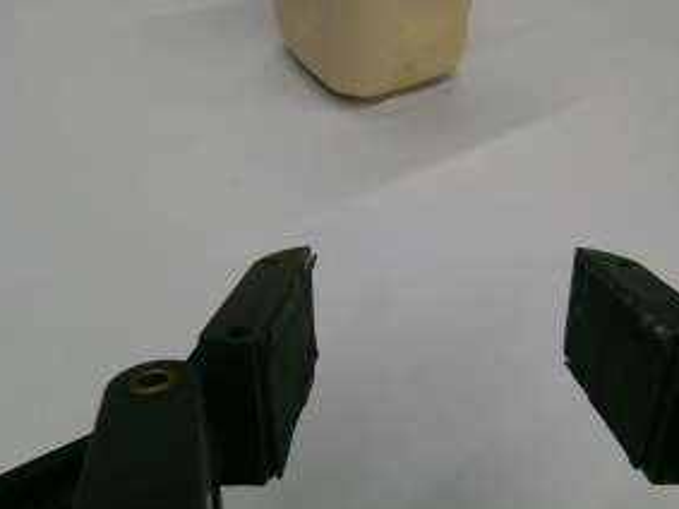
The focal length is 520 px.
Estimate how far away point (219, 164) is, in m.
0.22
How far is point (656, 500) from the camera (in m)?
0.16
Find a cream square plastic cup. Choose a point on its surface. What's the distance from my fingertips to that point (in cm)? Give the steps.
Where the fingertips would meet: at (454, 297), depth ≈ 11.2 cm
Cream square plastic cup: at (375, 44), depth ≈ 23.1 cm
Ahead = object depth - fingertip depth = 23.1 - 11.2 = 11.9 cm
Right of the fingertips ≈ -2.4 cm
Down from the fingertips ≈ -11.0 cm
Total distance = √(ahead² + right² + down²) = √(11.9² + (-2.4)² + (-11.0)²) = 16.4 cm
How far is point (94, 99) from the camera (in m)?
0.24
